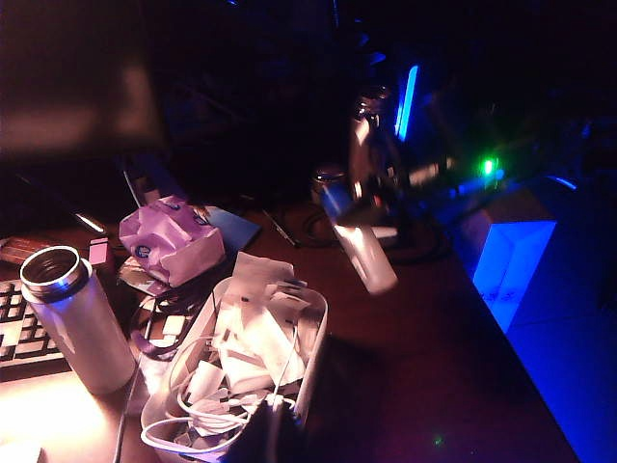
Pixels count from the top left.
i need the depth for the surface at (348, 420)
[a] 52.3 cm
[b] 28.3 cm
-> [a]
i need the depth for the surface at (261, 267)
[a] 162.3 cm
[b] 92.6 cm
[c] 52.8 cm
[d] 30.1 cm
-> [c]
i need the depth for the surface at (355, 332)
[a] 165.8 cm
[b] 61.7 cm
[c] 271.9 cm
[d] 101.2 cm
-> [b]
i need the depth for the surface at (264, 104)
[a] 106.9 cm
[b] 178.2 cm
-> [a]
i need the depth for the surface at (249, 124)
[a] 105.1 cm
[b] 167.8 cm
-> [a]
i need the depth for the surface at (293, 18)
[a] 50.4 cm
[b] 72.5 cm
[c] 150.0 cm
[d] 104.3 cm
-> [d]
